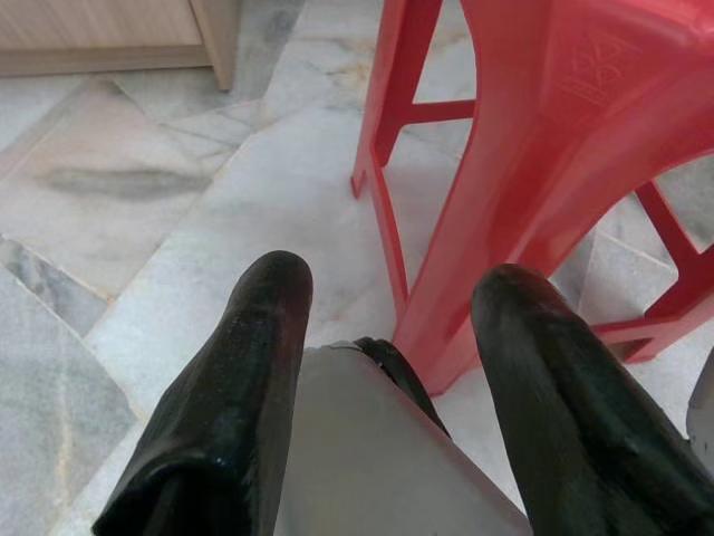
> Depth to pixel (610, 314), please. I need it in cm.
57.4 centimetres.
> What is the distance between the camera and pixel (22, 430)? I need it in cm.
50.3 centimetres.
> Range to pixel (416, 19)? I need it in cm.
39.6 centimetres.
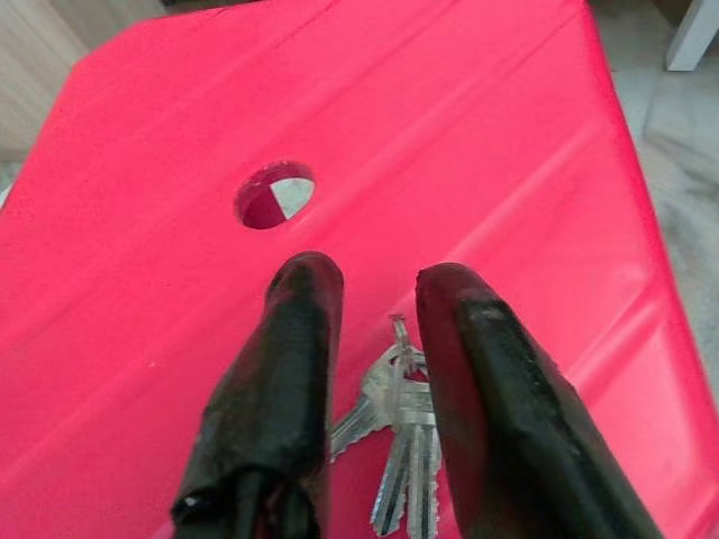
> Depth to pixel (42, 362), please. I need it in cm.
14.5 centimetres.
> What is the distance between the camera and pixel (646, 262)? I need it in cm.
12.3 centimetres.
> Range to pixel (234, 44)? I need it in cm.
21.9 centimetres.
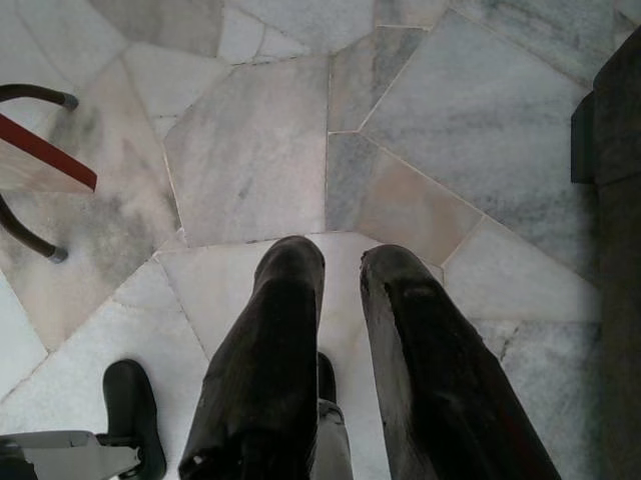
> Depth to pixel (143, 364), please. I need it in cm.
63.9 centimetres.
> What is the distance between the camera and pixel (32, 30)? I need it in cm.
73.0 centimetres.
> Range to pixel (548, 358)? I need it in cm.
62.6 centimetres.
